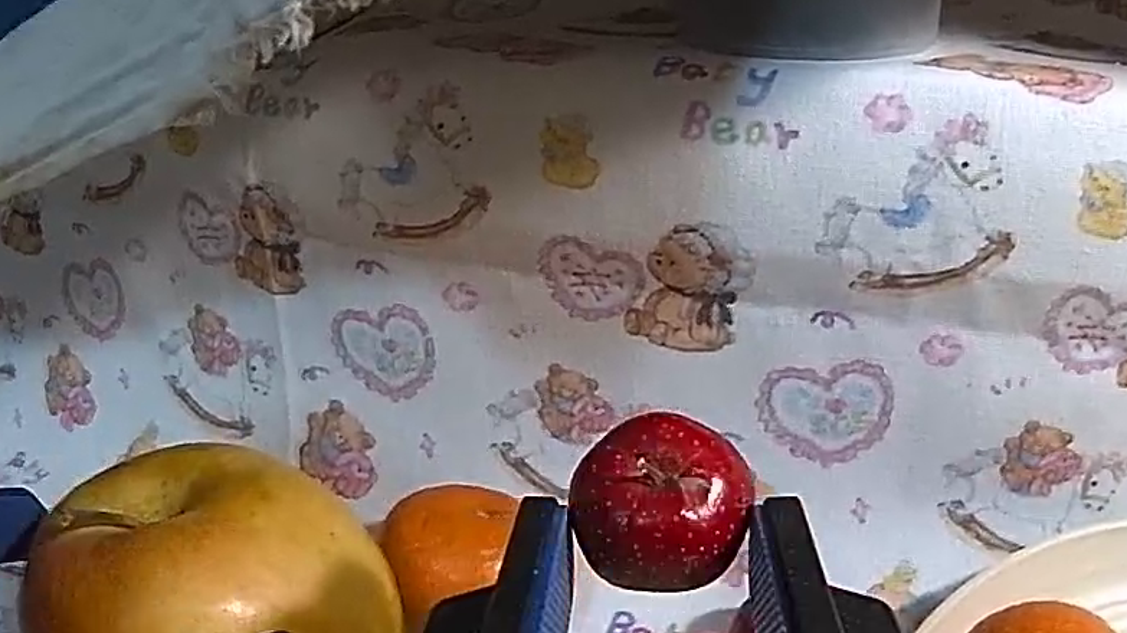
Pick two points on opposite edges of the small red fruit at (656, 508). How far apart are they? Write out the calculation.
Physical span: about 2.5 cm
Edge pixels: (625, 587), (692, 420)
Apparent span = sqrt((692 - 625)^2 + (587 - 420)^2) = 180 px
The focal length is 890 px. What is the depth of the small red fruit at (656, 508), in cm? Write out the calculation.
Depth = focal length * physical span / apparent span = 890 * 2.5 / 180 = 12.4 cm
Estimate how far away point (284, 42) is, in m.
0.11
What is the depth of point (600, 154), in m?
0.21
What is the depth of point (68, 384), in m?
0.29
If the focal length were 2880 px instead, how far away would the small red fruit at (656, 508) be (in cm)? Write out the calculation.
Depth = focal length * physical span / apparent span = 2880 * 2.5 / 180 = 40.0 cm
